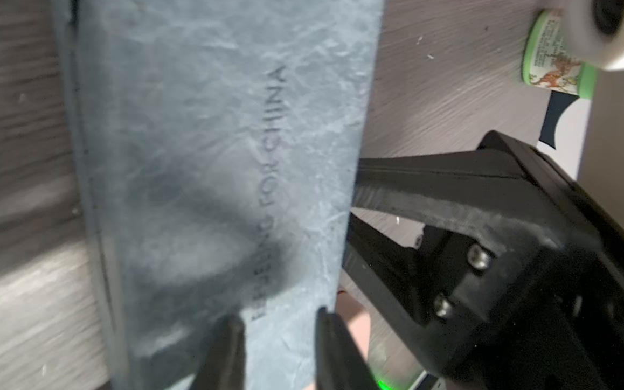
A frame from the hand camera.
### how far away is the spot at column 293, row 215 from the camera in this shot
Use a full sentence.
The spot at column 293, row 215 appears at a camera distance of 92 millimeters.

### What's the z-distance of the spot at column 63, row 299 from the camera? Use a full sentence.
The distance from the camera to the spot at column 63, row 299 is 99 millimeters.

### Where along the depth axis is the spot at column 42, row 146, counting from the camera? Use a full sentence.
Relative to the camera, the spot at column 42, row 146 sits at a depth of 79 millimeters.

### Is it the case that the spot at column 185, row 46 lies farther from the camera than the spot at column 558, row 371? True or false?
false

